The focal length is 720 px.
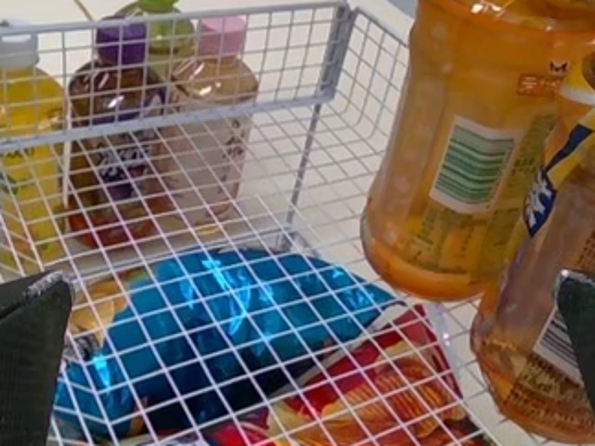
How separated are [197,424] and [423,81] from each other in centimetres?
16.2

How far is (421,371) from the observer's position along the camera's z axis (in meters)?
0.327

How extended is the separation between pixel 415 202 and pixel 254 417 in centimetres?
11.2

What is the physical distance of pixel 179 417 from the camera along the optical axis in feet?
0.975

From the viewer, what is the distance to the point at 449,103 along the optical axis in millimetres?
252

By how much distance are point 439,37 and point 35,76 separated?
0.198m

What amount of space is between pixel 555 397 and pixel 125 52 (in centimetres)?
27.2

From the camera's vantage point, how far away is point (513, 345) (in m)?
0.265

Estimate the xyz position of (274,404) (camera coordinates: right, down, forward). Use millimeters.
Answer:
(-11, 78, 308)

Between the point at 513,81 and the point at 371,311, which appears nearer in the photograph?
the point at 513,81

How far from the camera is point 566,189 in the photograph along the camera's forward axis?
22.1 cm

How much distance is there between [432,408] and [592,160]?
143 mm

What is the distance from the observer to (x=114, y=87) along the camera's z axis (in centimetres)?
38.3

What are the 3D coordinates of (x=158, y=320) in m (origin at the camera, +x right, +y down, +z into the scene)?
(-0.061, 0.042, 0.308)

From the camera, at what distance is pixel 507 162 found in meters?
0.253

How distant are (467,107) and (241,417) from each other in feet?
0.508

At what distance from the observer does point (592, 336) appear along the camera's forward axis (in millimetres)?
98

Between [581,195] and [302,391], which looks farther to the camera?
[302,391]

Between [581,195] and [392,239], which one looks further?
[392,239]

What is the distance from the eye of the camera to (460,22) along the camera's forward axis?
23.8 centimetres

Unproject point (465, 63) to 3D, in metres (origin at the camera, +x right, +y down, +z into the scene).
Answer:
(0.055, -0.053, 0.241)
